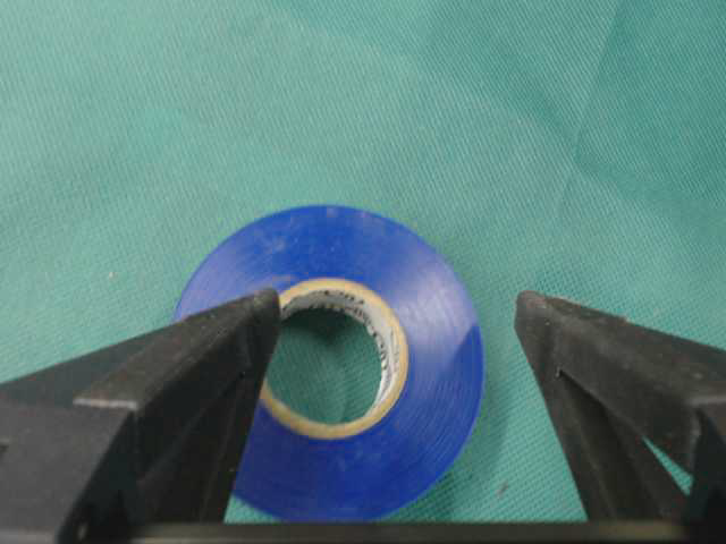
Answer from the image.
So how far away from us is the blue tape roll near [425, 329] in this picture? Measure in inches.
6.7
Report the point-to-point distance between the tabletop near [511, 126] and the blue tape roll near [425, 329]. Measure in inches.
3.0
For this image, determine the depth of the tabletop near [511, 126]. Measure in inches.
8.3
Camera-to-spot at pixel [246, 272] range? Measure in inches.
6.6
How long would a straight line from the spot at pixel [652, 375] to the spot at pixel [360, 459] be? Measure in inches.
3.1
